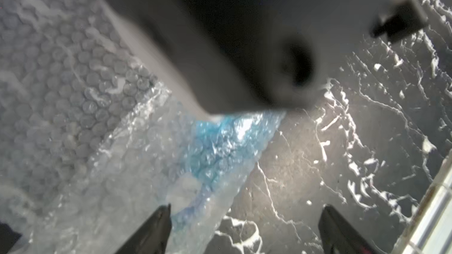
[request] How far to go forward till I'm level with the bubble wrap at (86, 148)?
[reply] 6.8 cm
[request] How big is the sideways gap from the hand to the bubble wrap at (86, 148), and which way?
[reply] left by 12.9 cm
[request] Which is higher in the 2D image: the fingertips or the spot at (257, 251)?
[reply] the fingertips
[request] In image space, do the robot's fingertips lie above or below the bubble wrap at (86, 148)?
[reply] below
